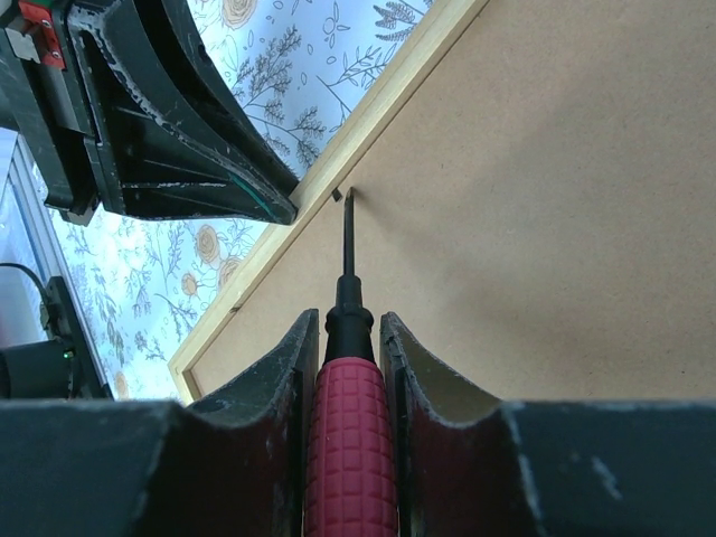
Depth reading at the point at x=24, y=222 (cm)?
~55.7 cm

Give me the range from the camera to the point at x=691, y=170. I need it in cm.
~13.2 cm

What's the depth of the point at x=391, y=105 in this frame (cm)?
~18.9 cm

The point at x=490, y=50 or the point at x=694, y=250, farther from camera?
the point at x=490, y=50

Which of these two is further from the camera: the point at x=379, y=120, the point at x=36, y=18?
the point at x=379, y=120

